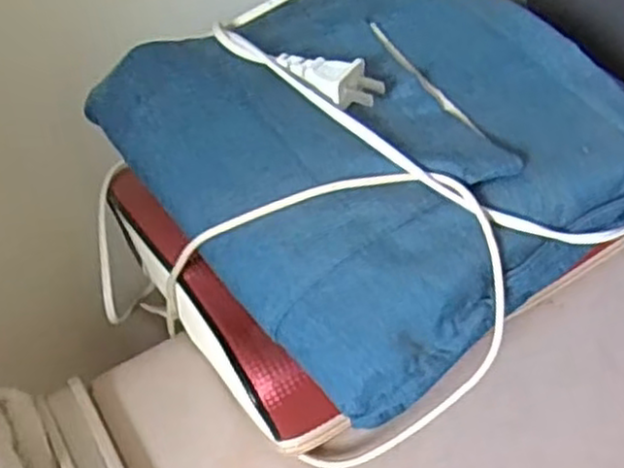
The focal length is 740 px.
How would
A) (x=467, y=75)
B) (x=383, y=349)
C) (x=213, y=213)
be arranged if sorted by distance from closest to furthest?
(x=383, y=349)
(x=213, y=213)
(x=467, y=75)

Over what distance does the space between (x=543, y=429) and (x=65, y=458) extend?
254 millimetres

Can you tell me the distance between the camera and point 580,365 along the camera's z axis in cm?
40.7

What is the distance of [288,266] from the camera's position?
335 millimetres

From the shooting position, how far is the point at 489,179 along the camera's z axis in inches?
13.85

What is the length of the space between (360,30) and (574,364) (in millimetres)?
228

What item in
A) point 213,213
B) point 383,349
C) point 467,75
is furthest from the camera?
point 467,75

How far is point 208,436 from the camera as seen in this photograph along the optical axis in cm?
41.5

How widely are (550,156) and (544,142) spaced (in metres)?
0.01

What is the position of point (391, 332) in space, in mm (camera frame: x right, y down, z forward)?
(35, 43, 319)

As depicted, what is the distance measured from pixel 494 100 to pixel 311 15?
0.12 metres

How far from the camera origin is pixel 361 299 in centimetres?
32.2

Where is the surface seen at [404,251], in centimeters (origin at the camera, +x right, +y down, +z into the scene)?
(4.2, 0.8, 33.4)

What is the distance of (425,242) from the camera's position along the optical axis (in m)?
0.34

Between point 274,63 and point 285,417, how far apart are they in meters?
0.18

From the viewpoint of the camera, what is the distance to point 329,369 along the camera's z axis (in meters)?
0.32

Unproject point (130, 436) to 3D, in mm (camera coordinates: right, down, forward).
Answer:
(-99, 112, 420)

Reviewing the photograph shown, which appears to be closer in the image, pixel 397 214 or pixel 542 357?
pixel 397 214

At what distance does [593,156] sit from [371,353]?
0.17 metres

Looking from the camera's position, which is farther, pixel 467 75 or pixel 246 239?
pixel 467 75

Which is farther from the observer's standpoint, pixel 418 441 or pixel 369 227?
pixel 418 441

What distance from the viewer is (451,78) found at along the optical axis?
40.9 cm

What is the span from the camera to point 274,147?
36.4cm
